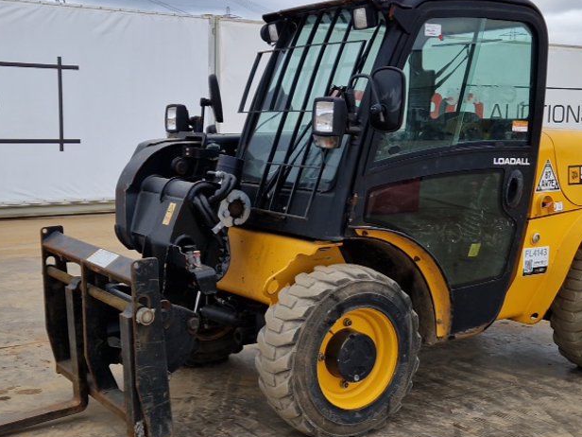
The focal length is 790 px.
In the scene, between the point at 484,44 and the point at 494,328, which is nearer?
the point at 484,44

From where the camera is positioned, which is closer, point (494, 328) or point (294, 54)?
point (294, 54)

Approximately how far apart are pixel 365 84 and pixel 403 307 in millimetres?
1158

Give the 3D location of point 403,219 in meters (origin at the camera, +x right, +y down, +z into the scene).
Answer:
(0.59, 0.01, 4.14)

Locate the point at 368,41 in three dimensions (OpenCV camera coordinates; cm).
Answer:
(40, -91, 409)

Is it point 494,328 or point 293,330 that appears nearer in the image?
point 293,330

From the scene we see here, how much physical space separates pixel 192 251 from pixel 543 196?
2.16 m

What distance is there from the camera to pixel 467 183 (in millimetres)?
4368

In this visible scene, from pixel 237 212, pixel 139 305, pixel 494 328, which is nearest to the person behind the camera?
pixel 139 305

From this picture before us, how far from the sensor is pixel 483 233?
4493mm

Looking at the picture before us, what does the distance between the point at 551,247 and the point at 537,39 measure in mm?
1244

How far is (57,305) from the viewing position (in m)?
4.34

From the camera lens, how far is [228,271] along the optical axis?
14.3ft

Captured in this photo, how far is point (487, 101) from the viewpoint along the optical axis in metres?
4.41

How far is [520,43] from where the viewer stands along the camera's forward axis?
453 cm

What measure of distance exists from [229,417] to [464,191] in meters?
1.78

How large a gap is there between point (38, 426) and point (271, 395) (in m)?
1.30

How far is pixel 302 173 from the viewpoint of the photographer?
4.16 meters

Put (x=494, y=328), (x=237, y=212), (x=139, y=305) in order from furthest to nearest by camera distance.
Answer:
(x=494, y=328) → (x=237, y=212) → (x=139, y=305)

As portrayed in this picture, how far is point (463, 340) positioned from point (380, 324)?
218cm

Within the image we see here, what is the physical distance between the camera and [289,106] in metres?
4.50

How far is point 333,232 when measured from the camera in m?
3.92

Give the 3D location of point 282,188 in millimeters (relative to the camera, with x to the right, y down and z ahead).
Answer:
(-44, -159, 4213)
